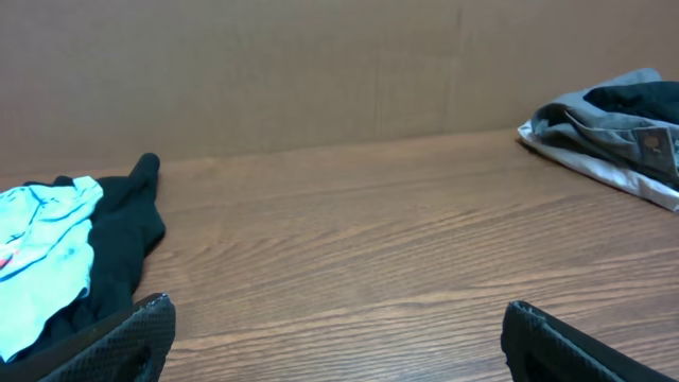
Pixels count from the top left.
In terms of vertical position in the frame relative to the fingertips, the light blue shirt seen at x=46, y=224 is further up.
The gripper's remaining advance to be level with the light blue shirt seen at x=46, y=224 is 26.0cm.
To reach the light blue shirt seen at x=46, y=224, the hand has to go left.
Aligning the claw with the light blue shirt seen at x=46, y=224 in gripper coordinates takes 33.5cm left and 13.1cm down.
